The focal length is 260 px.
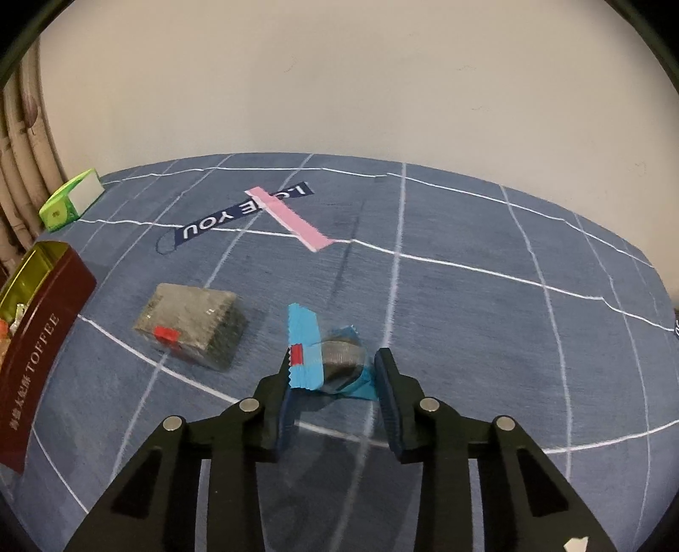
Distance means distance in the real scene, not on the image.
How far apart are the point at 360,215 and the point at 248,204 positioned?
109 mm

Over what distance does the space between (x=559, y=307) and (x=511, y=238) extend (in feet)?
0.259

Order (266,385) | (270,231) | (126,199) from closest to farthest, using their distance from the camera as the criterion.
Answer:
(266,385), (270,231), (126,199)

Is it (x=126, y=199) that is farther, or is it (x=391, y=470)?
(x=126, y=199)

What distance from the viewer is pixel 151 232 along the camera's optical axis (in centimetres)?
21.5

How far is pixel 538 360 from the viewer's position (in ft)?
0.408

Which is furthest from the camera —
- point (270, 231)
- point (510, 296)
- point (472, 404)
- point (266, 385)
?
point (270, 231)

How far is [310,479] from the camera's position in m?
0.093

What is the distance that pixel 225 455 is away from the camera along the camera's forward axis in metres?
0.053

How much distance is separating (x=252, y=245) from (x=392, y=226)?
0.112 metres

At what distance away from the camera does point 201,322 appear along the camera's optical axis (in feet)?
0.382

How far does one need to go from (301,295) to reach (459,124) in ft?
0.869

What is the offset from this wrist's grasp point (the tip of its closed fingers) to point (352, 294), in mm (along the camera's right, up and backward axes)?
(7, 32, -32)

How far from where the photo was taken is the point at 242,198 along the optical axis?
9.53 inches

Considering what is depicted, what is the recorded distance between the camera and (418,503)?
0.274ft

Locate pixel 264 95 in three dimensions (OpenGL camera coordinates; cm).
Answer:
(-9.8, 25.3, -26.4)

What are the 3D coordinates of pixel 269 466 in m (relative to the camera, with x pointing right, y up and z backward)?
(-0.032, -0.082, -0.097)

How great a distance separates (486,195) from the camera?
247mm

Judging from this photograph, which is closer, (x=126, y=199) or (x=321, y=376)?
(x=321, y=376)

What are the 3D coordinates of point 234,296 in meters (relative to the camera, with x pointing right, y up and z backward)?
(-0.055, -0.004, -0.129)

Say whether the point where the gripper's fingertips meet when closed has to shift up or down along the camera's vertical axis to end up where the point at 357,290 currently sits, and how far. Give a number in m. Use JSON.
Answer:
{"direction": "up", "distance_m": 0.035}

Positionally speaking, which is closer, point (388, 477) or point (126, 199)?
point (388, 477)

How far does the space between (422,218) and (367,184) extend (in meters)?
0.073

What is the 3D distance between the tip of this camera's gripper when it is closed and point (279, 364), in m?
0.033

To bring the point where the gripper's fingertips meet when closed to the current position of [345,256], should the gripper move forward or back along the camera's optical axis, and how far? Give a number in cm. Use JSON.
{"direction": "forward", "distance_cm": 5.3}

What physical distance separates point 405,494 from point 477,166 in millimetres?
331

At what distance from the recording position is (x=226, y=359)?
0.414 feet
